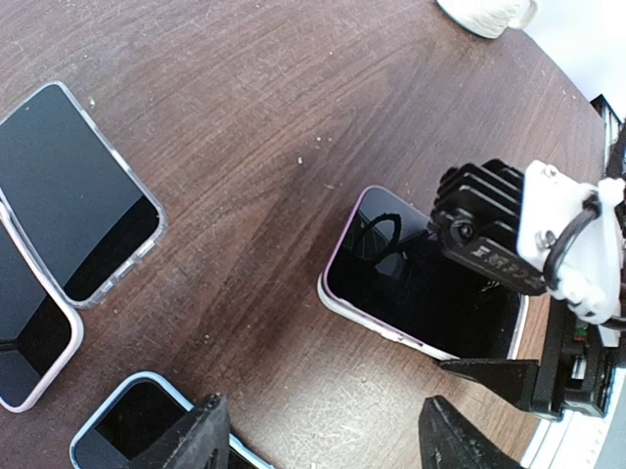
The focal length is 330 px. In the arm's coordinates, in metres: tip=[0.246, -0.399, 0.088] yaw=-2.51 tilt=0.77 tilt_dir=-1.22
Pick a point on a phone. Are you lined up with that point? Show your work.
Phone: pixel (387, 278)
Going straight down, the gripper lands at: (287, 386)
Offset right in the image: about 0.056 m
Offset up in the image: about 0.061 m
Image right, in the arm's axes = (cos(yaw), sin(yaw)) = (cos(-2.51), sin(-2.51)) = (-0.807, -0.590)
Image up, in the arm's axes = (-sin(yaw), cos(yaw)) = (0.590, -0.807)
Move = offset right * image right + offset up * image up = 0.056 * (-0.807, -0.590) + 0.061 * (0.590, -0.807) = (-0.009, -0.082) m
Target = tip + move = (0.246, -0.399) + (-0.009, -0.082) = (0.237, -0.481) m
Length of the move = sqrt((-0.009)^2 + (-0.082)^2) = 0.082 m
Lined up (within 0.02 m)? 0.082 >= 0.02, so no
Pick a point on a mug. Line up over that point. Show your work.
Mug: pixel (485, 19)
Going straight down, the gripper lands at: (287, 386)
Offset right in the image: about 0.201 m
Offset up in the image: about 0.354 m
Image right, in the arm's axes = (cos(yaw), sin(yaw)) = (cos(-2.51), sin(-2.51)) = (-0.807, -0.590)
Image up, in the arm's axes = (-sin(yaw), cos(yaw)) = (0.590, -0.807)
Move = offset right * image right + offset up * image up = 0.201 * (-0.807, -0.590) + 0.354 * (0.590, -0.807) = (0.047, -0.404) m
Target = tip + move = (0.246, -0.399) + (0.047, -0.404) = (0.293, -0.803) m
Length of the move = sqrt(0.047^2 + (-0.404)^2) = 0.407 m
Lined up to begin with (within 0.02 m)? 0.407 >= 0.02, so no
